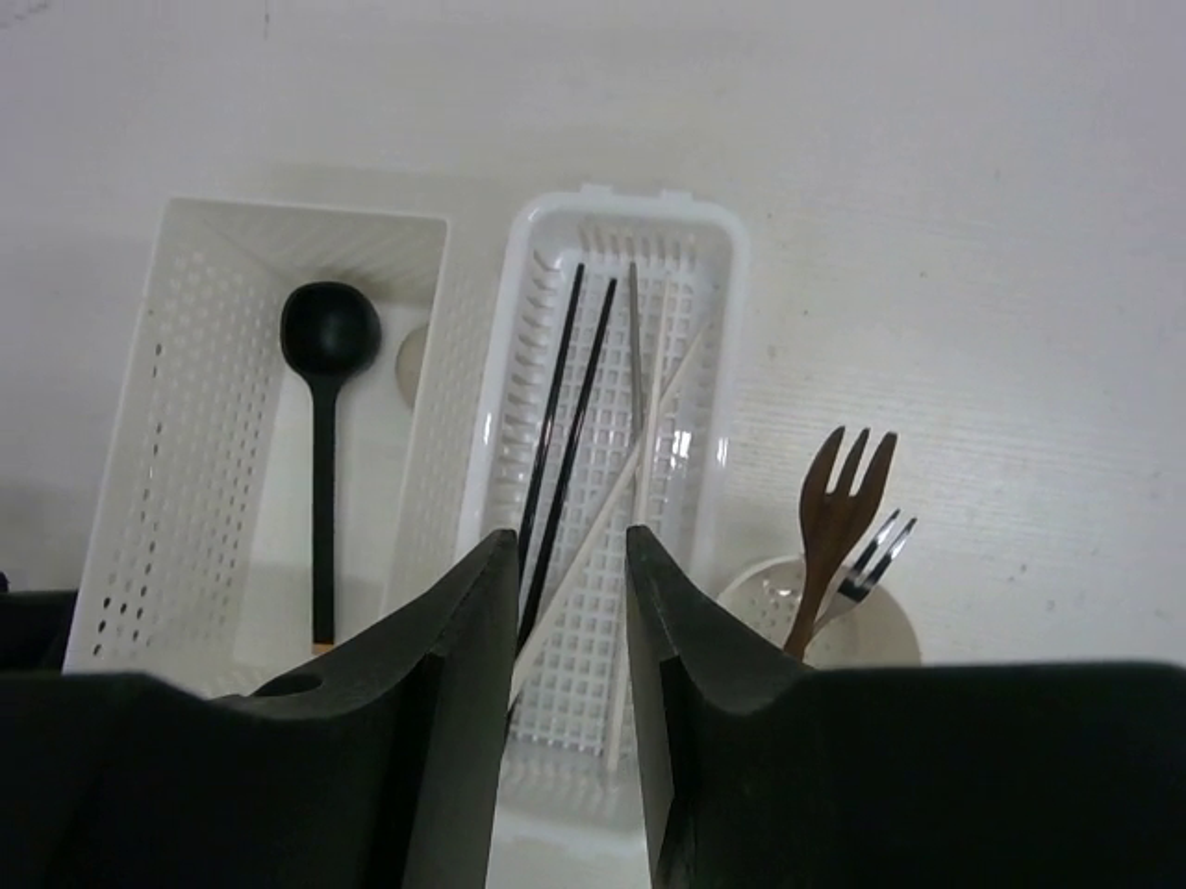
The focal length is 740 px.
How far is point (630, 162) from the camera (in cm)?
36.1
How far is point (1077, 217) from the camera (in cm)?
32.9
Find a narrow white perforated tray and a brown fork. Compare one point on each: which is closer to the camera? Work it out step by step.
Narrow white perforated tray: pixel (690, 249), depth ≈ 33.5 cm
Brown fork: pixel (834, 517), depth ≈ 23.1 cm
Comparison: 23.1 < 33.5
Closer: brown fork
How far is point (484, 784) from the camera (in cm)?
10.2
